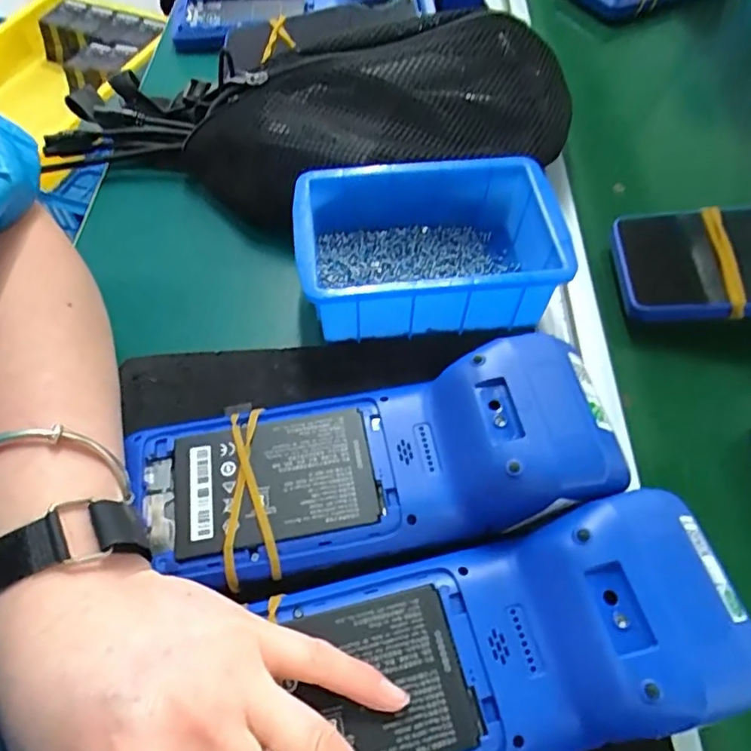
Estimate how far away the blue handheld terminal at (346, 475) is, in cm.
26.0
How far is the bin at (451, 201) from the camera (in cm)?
33.4
